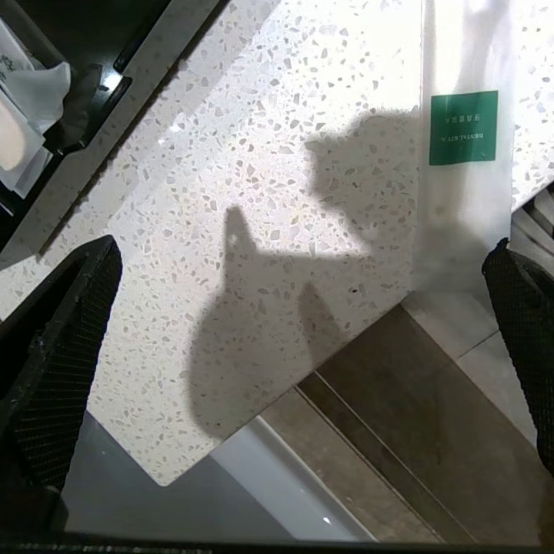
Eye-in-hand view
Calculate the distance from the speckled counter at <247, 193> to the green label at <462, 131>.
10.2 cm.

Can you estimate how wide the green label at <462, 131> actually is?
2.7 cm.

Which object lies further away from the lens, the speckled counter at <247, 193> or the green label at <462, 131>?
The speckled counter.

